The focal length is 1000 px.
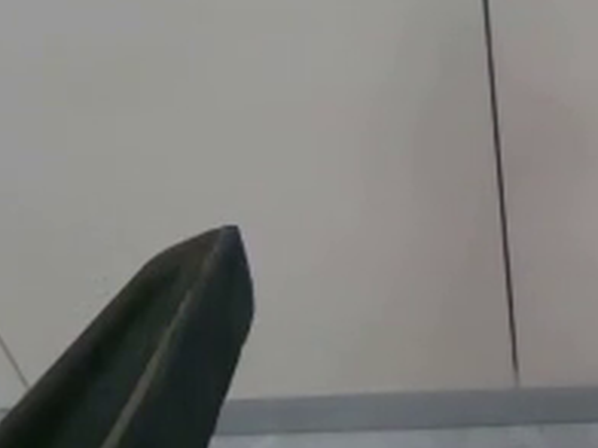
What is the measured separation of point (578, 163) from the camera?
0.669 m

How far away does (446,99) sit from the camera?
2.152ft

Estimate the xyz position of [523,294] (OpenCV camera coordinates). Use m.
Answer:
(0.175, 0.054, 0.760)

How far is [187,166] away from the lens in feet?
2.390

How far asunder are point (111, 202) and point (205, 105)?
0.118m

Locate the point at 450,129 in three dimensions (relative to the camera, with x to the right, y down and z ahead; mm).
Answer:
(103, -64, 672)

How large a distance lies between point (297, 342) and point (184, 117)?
0.224 metres

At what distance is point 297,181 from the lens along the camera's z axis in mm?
723

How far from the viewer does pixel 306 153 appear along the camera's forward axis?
0.706 metres

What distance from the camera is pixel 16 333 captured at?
86.7 centimetres

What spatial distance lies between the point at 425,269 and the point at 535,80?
18.7 centimetres

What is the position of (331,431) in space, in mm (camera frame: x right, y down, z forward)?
(34, 206, 995)

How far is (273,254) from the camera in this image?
0.770 m

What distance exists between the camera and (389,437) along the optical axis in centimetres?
97.8

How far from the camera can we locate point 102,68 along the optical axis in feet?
2.258

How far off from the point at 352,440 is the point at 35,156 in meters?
0.419
